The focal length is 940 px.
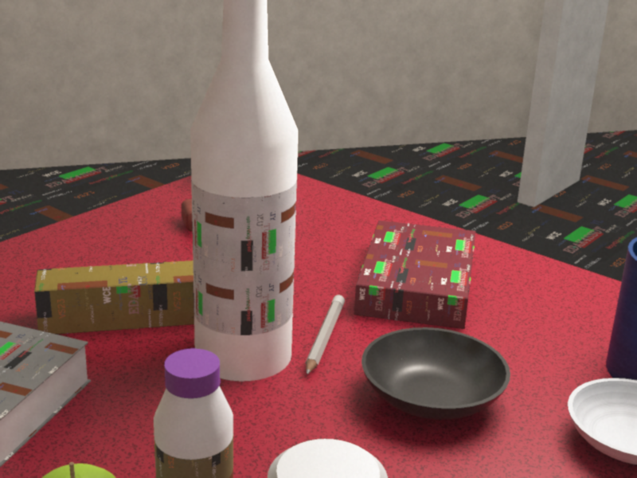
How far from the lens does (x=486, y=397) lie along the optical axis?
2.241ft

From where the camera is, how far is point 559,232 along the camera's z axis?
2.803 meters

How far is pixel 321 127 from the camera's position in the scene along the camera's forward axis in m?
3.356

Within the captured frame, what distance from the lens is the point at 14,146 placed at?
307.4 cm

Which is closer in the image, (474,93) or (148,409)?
(148,409)

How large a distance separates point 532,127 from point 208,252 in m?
2.355

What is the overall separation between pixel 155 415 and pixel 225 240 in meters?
0.171

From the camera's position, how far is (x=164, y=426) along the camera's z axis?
1.685 feet

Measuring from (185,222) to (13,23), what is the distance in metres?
2.222

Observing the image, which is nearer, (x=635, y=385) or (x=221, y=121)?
(x=221, y=121)

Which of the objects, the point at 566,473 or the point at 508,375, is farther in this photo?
the point at 508,375

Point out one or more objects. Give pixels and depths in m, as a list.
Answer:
- pencil (324, 333): 0.761 m
- bottle (193, 420): 0.508 m

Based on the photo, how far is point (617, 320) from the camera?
2.376 ft

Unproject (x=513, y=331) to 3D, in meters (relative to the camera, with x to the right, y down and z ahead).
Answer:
(0.164, 0.078, 0.794)

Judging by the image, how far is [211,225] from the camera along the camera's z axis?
0.663 metres

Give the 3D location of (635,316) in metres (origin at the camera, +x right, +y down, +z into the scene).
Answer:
(0.236, 0.058, 0.699)

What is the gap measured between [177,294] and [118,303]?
0.048m

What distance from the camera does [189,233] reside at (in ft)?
3.110
